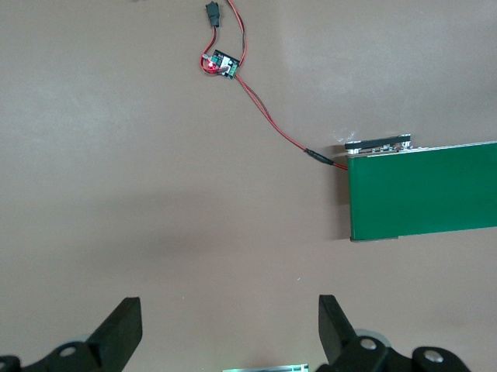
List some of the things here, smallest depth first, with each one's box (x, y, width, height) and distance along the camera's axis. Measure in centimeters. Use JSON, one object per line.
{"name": "green circuit board panel", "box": [347, 142, 150, 99], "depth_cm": 51.3}
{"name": "small green circuit board", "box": [210, 50, 29, 30], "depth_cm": 53.6}
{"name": "black wire connector", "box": [304, 148, 31, 18], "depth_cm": 57.3}

